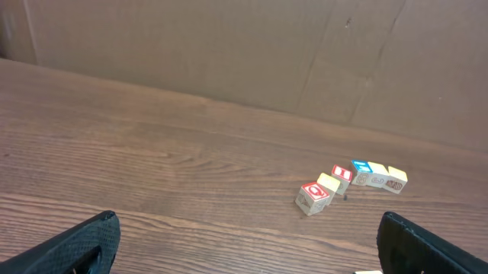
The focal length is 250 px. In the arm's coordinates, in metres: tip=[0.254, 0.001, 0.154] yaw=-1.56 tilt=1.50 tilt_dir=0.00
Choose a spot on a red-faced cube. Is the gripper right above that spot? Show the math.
Red-faced cube: at (313, 197)
Where the gripper would land: below the picture
Gap right in the picture: about 0.120 m
Gap up in the picture: about 0.175 m
Picture right, in the arm's axes = (cos(yaw), sin(yaw)) = (cos(-1.56), sin(-1.56)) = (0.011, -1.000)
Picture up, in the arm's axes = (-sin(yaw), cos(yaw)) = (1.000, 0.011)
Move = gap right * picture right + gap up * picture up = 0.120 * (0.011, -1.000) + 0.175 * (1.000, 0.011) = (0.176, -0.118) m
Target = tip + move = (0.254, 0.001) + (0.176, -0.118) = (0.430, -0.117) m
Length of the move = sqrt(0.176^2 + (-0.118)^2) = 0.212 m
Lined up (within 0.02 m)? 0.212 >= 0.02, so no
